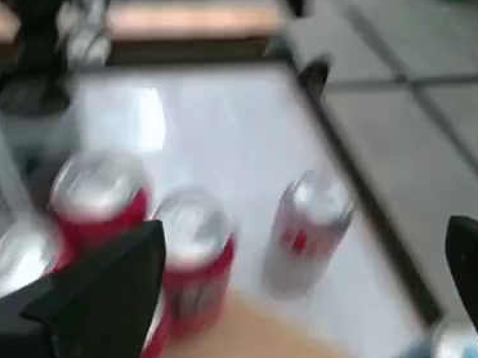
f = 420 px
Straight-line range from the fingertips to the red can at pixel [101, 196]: 20.2 cm.
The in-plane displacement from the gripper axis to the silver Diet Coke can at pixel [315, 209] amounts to 3.2 cm right and 9.6 cm down.
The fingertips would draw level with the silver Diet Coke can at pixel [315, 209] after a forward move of 22.5 cm.
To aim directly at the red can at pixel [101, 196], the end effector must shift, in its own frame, down.
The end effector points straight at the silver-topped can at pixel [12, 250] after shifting 15.5 cm left and 6.9 cm down.
